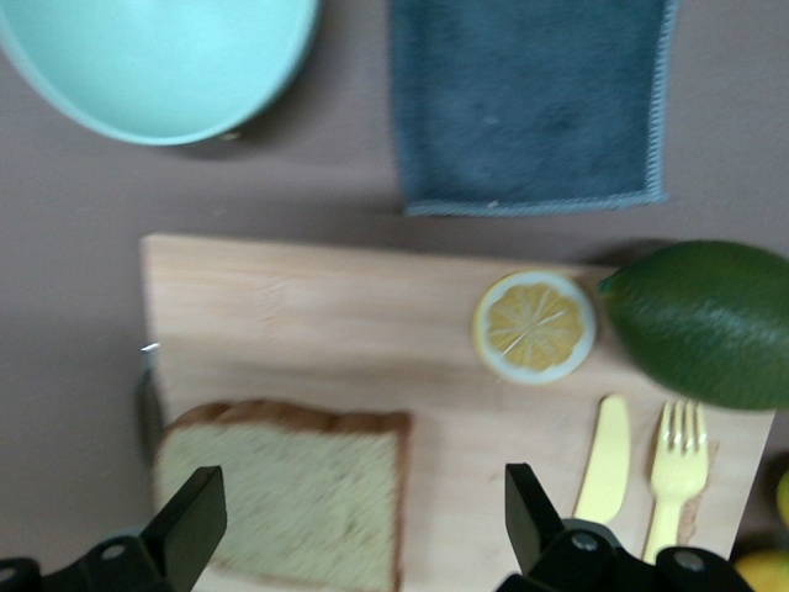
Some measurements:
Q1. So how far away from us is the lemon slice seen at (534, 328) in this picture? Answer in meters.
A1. About 0.235 meters.

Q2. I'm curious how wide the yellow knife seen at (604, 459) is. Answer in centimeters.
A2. About 2.1 centimeters.

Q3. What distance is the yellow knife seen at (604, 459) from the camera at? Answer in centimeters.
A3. About 25.1 centimeters.

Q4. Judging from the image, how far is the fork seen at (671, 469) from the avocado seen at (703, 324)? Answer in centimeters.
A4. About 10.8 centimeters.

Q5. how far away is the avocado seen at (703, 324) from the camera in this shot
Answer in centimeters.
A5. About 17.3 centimeters.

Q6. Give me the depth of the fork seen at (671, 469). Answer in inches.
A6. About 9.5 inches.

